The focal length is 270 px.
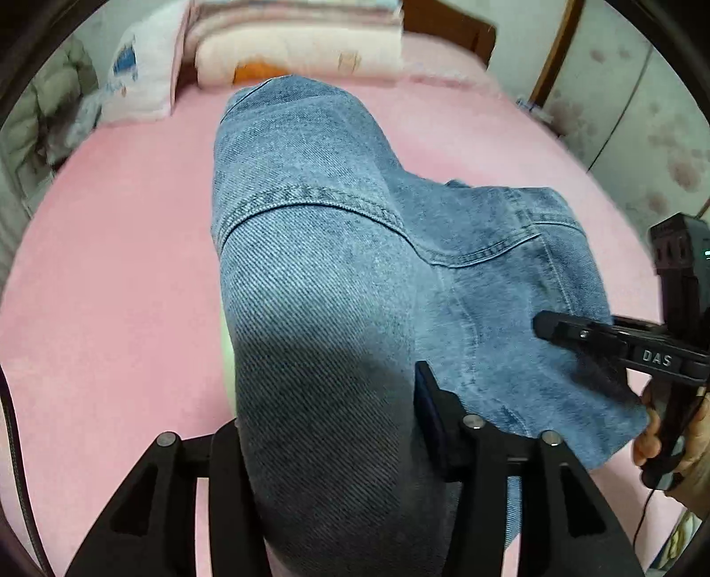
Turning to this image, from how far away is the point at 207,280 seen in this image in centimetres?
27.1

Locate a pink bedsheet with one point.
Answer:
[111,266]

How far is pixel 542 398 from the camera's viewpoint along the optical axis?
0.14 meters

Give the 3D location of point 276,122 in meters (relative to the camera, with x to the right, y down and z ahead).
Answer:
(-0.035, -0.081, 0.102)

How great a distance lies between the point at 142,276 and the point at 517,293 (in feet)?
1.24

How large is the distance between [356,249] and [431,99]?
0.86m

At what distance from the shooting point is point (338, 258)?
0.07 meters

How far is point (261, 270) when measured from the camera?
0.07 m

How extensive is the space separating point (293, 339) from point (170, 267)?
0.29 m

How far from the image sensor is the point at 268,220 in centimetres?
7.5

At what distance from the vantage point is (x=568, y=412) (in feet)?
0.46

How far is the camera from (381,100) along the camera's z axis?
0.57 meters

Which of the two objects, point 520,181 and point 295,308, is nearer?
point 295,308

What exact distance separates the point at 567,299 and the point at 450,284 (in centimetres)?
10.9

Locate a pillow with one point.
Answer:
(147, 76)

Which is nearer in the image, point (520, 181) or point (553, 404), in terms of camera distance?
point (553, 404)

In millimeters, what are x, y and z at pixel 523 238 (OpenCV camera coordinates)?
(125, -46, 170)

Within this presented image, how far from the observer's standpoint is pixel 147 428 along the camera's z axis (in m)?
0.18

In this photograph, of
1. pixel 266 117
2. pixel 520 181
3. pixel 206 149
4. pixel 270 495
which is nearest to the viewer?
pixel 270 495
